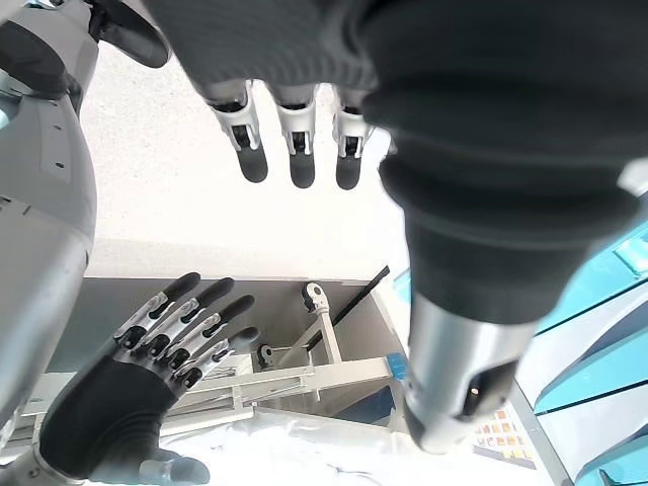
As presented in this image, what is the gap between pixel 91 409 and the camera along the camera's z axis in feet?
0.56

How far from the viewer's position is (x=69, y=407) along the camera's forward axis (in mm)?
167

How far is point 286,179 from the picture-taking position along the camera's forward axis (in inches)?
38.47

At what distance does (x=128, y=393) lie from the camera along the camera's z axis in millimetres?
178

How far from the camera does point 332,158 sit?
0.95 meters

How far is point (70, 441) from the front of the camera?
16.3cm

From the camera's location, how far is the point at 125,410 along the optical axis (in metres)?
0.17

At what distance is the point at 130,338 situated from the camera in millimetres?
183
